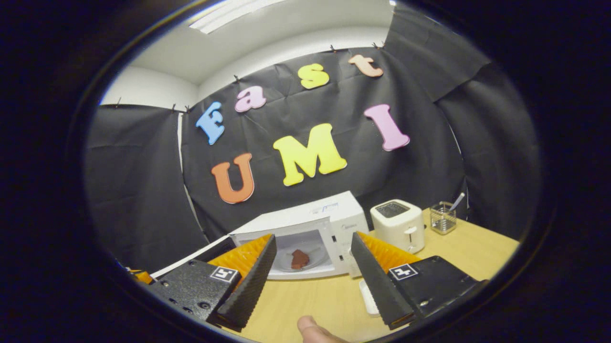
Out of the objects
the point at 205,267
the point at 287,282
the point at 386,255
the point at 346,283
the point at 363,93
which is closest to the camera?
the point at 205,267

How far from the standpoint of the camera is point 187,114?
0.940 m

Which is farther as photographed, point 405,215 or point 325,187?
point 325,187

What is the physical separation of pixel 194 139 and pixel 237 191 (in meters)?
0.622

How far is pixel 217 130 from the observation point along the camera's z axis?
2.972 feet

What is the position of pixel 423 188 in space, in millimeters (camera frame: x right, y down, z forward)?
(665, 89, 694)

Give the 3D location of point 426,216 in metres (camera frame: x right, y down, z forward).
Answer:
(0.556, 0.220, 0.526)

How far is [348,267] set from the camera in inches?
12.99

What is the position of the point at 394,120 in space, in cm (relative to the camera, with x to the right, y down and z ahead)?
(49.8, -35.1, 72.1)

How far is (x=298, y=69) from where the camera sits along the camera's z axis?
83.4 cm

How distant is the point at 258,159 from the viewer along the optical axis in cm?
85.2

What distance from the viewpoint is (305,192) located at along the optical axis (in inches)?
31.78

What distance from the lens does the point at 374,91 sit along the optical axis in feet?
2.473

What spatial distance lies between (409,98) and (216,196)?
56.55 inches

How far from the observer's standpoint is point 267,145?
0.855 m

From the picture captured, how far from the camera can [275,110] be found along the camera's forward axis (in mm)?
857

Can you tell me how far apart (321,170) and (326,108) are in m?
0.415

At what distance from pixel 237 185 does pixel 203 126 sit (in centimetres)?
61.5

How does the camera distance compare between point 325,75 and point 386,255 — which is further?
point 325,75

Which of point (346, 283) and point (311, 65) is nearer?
point (346, 283)

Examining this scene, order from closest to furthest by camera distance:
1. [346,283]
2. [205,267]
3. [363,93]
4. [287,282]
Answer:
1. [205,267]
2. [346,283]
3. [287,282]
4. [363,93]

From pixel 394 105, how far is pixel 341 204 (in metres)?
0.744

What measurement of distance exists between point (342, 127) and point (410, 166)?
0.453 m
